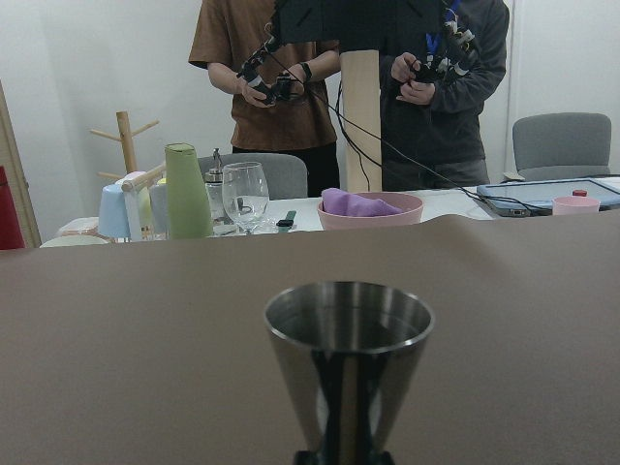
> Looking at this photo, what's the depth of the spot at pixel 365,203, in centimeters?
Approximately 80 centimeters.
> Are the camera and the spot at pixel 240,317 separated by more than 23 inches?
no
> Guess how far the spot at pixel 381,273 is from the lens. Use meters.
That's 0.50 meters.
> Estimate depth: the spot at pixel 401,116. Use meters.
The camera is 1.55 meters from the spot at pixel 401,116.
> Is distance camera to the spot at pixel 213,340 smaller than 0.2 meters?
no
